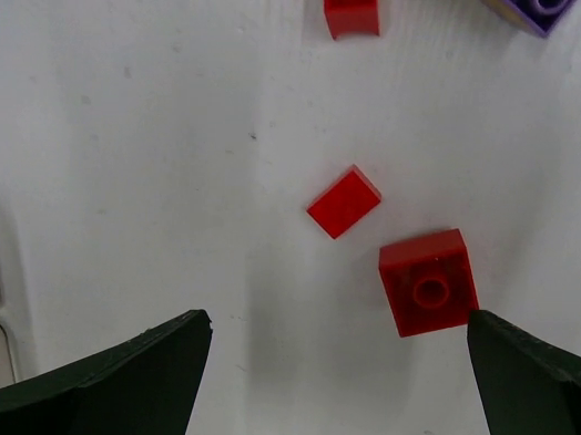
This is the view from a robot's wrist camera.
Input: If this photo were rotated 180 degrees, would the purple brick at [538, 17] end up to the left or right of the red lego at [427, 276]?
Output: Left
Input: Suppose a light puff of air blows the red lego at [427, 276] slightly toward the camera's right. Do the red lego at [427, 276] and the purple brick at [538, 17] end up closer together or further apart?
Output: Closer together
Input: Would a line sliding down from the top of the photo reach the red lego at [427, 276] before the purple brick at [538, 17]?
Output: No
